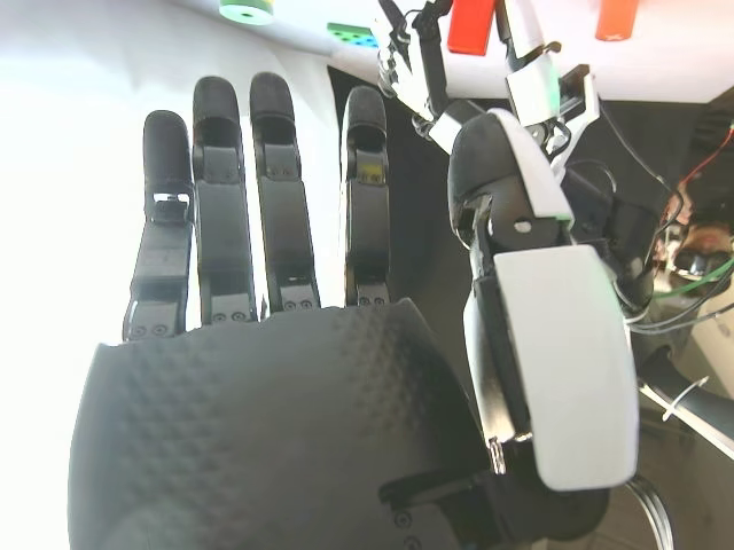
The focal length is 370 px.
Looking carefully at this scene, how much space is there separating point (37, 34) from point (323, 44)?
0.387 meters

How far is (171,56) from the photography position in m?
0.434

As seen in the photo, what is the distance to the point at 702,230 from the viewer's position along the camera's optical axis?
1071mm

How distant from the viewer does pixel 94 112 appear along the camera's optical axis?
37.4 centimetres

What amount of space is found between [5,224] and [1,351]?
0.123 meters

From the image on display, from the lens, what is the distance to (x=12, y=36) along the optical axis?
0.975ft

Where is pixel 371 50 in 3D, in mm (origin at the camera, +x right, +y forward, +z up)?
(2, 585, 399)

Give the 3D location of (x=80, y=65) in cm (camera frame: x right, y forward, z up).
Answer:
(-29.6, 35.3, 23.6)

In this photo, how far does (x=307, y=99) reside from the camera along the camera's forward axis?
1.968ft

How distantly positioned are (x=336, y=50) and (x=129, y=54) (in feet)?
1.073

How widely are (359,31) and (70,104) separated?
357 mm

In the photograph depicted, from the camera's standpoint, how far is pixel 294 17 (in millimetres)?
480

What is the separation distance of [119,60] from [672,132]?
3.588 ft

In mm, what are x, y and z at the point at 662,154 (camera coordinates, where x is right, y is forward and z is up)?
(694, 829, 335)

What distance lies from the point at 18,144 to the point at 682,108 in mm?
1214

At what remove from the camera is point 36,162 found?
0.335m

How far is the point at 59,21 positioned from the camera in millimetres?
326

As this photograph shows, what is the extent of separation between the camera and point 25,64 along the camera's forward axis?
31.1 centimetres
